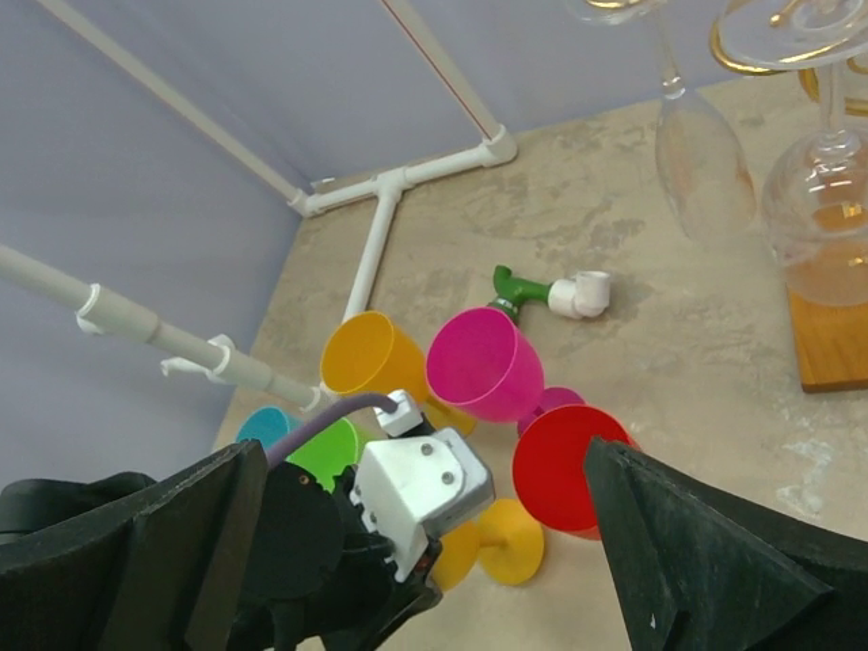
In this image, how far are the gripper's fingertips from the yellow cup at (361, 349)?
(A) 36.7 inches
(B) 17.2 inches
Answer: B
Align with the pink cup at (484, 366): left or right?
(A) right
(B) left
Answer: A
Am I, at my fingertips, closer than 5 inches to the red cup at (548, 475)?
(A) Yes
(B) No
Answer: B
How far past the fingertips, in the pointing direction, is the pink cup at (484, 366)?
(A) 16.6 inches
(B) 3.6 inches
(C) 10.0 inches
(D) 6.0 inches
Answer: C
